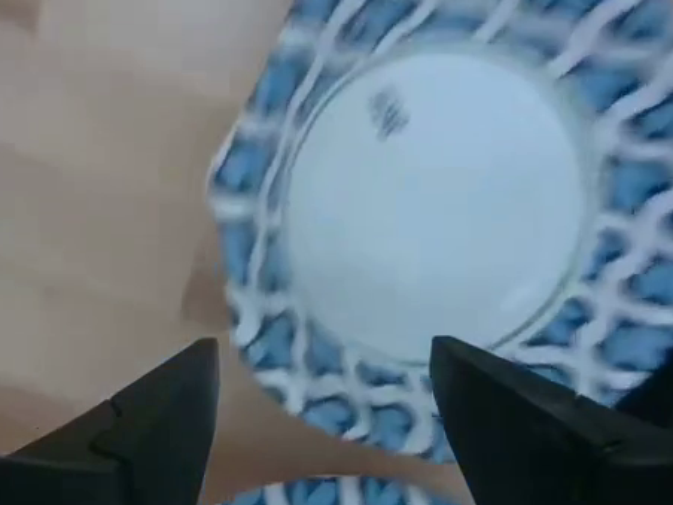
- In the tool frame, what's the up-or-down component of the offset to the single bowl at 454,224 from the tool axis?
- Shift 0.2 cm up to line up.
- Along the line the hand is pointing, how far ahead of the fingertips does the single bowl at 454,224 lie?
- Something like 10.4 cm.
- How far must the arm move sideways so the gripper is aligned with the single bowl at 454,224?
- My estimate is 6.5 cm right.
